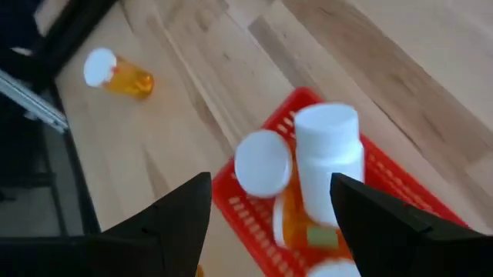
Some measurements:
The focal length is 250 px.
Looking at the gripper, is the basket at (247, 210) off to its left or its right?
left
Give me the side offset to the white bottle at (329, 146), measured from the fingertips. I need it in centimeters. Just the number. Count right as positive.
3.2
What's the left-right separation from the fingertips to the white cap at (263, 155) in centimeters? Just the number. Positive means right.
-0.2
in my own camera frame should I move up or down so I'm pointing straight at the basket at (247, 210)
down
